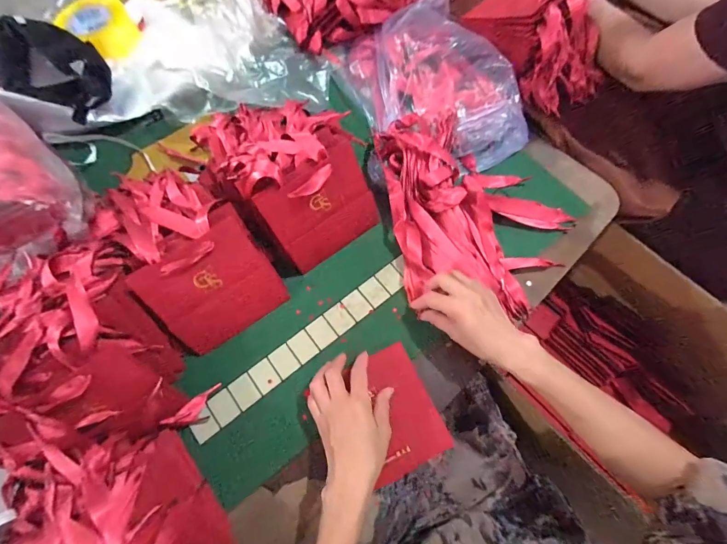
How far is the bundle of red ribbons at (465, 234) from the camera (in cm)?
50.3
